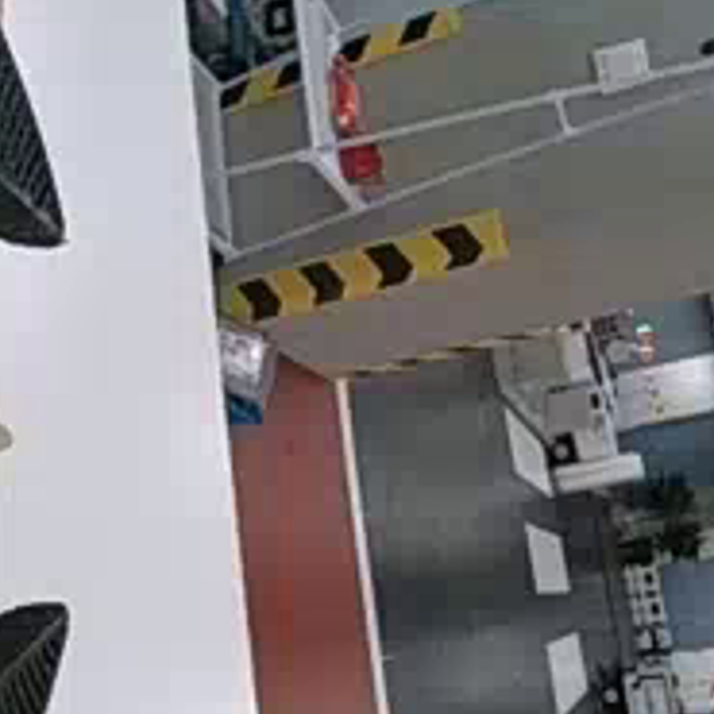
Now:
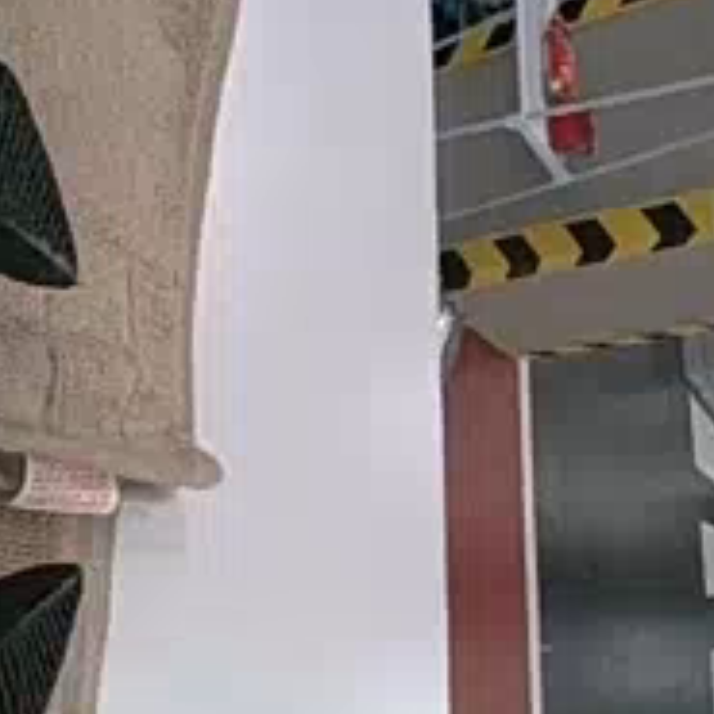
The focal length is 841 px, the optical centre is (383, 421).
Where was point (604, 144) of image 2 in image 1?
[392, 174]
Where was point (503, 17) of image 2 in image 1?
[290, 57]
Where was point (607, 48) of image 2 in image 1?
[387, 85]
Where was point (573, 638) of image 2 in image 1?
[413, 647]
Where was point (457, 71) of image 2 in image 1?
[248, 108]
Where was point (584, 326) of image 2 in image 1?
[392, 345]
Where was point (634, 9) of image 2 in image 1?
[411, 50]
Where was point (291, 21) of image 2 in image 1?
[53, 66]
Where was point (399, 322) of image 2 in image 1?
[172, 330]
